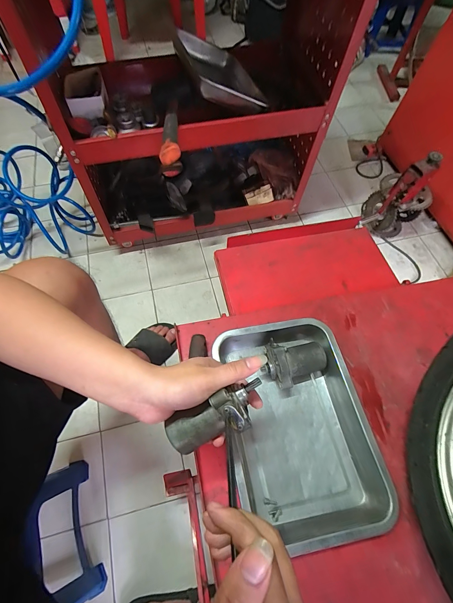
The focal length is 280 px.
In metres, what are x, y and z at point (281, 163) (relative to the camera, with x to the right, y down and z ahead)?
(0.177, -0.450, 0.963)

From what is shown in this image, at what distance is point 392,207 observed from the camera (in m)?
0.957

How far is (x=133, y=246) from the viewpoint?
3.315ft

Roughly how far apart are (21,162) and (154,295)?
844 millimetres

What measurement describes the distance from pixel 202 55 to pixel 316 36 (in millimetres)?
308

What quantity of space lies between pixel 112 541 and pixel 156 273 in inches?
28.79

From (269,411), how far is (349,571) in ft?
0.742

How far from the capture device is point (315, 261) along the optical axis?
24.80 inches

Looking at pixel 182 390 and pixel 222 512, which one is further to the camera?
pixel 182 390

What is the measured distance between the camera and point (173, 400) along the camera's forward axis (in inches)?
10.57

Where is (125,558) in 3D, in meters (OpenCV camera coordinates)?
(-0.230, 0.583, 0.609)

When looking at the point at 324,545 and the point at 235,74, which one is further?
the point at 235,74

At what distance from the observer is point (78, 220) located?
3.359ft

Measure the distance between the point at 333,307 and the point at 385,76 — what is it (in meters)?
1.634

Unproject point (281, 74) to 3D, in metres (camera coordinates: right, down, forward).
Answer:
(0.157, -0.658, 0.858)

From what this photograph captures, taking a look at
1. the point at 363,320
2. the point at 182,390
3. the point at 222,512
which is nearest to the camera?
the point at 222,512

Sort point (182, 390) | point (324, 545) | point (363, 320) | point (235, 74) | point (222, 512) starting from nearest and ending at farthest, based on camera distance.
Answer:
1. point (222, 512)
2. point (182, 390)
3. point (324, 545)
4. point (363, 320)
5. point (235, 74)

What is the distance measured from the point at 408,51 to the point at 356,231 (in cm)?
138.9

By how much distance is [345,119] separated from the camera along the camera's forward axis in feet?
4.418

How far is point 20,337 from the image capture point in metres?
0.263

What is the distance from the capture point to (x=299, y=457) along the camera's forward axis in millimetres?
441

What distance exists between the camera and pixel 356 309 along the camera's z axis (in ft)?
1.856

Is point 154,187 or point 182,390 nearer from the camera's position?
point 182,390
